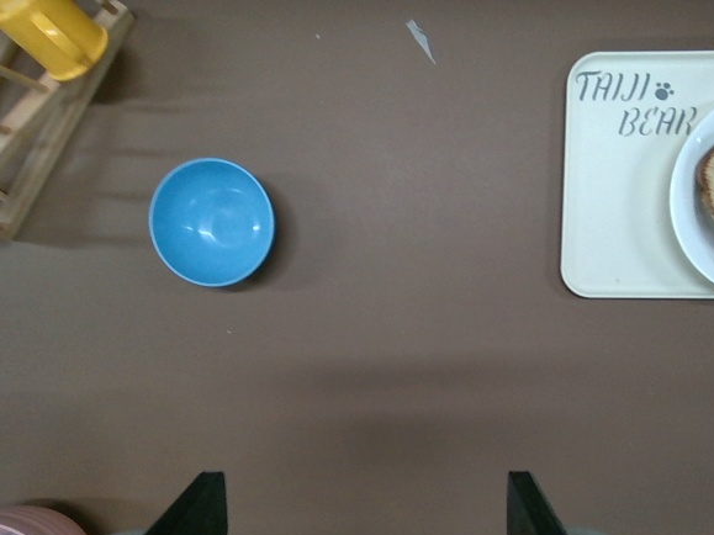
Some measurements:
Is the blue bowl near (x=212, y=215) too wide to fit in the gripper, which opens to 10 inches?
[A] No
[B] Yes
[A] No
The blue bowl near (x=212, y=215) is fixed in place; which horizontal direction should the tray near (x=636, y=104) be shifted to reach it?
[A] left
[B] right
[A] left
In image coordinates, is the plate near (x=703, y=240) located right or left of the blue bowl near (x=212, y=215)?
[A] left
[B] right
[B] right
